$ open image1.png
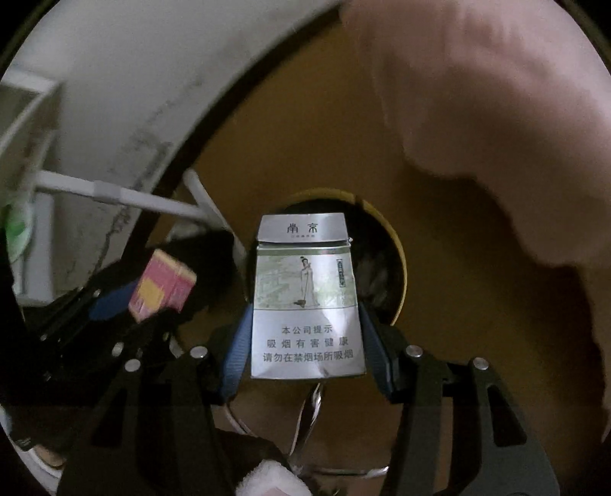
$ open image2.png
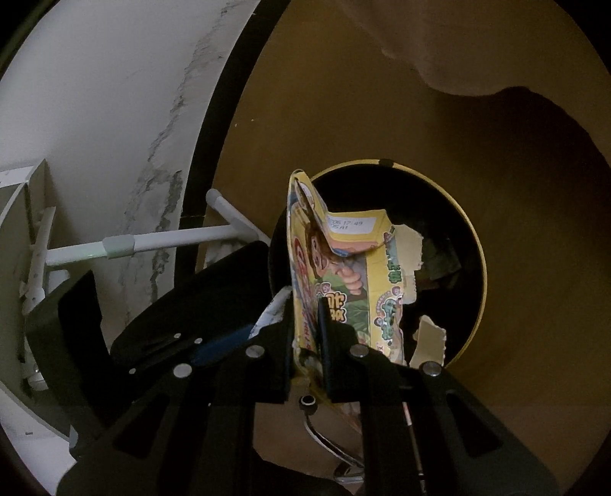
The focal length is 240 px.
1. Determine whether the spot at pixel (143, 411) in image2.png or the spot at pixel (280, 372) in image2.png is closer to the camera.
the spot at pixel (143, 411) in image2.png
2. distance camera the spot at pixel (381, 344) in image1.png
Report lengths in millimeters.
83 mm
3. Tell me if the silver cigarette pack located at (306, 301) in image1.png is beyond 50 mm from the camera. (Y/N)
Y
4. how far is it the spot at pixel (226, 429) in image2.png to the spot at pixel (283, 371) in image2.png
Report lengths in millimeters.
34 mm
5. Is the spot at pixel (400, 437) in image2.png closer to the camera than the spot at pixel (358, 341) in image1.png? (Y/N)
Y
